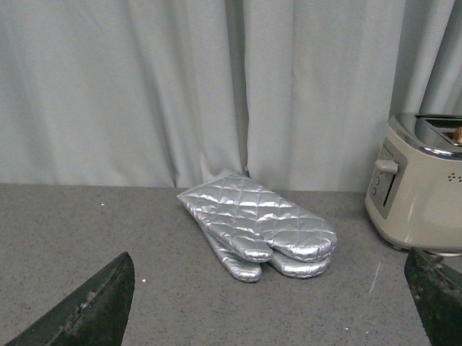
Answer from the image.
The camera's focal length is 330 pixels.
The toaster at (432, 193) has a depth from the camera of 0.46 m.
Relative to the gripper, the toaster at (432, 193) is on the right.
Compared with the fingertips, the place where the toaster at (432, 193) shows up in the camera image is higher.
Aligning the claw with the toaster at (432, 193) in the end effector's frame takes 0.27 m to the right and 0.15 m down.
